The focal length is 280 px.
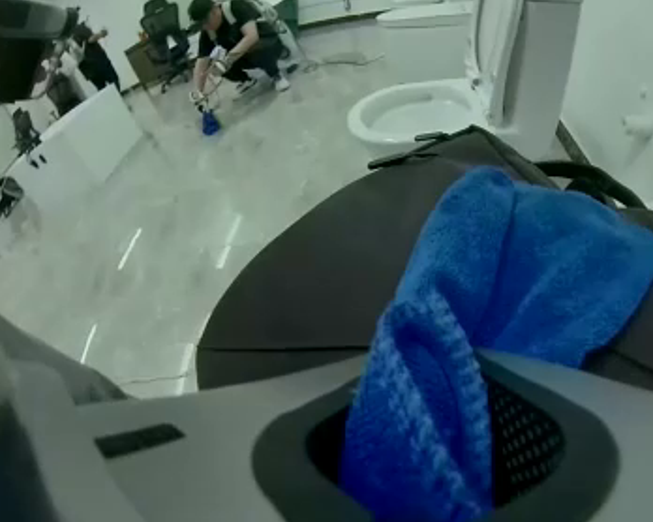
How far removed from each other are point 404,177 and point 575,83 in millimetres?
1117

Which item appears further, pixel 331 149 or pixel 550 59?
pixel 331 149

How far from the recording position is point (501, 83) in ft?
1.40

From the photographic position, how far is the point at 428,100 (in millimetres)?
795

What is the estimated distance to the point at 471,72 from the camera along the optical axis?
632 millimetres

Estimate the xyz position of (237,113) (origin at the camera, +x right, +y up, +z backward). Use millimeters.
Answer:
(-729, 1051, -2057)

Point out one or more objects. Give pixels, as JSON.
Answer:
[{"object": "backpack", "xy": [286, 295]}, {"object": "cloth", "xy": [494, 295]}]

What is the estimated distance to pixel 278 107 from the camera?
188.1 cm

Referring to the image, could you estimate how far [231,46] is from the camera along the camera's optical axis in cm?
182.6

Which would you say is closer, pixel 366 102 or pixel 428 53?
pixel 366 102

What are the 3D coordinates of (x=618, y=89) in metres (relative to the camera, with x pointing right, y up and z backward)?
(0.804, 0.497, -0.416)

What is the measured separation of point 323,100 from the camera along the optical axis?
1.76 metres

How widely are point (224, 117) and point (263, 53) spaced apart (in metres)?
0.56

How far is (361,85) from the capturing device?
1.76 m

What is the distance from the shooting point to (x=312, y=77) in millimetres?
2085

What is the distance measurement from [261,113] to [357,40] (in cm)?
159.6

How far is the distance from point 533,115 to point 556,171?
37.6 centimetres

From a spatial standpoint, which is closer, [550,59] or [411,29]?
[550,59]
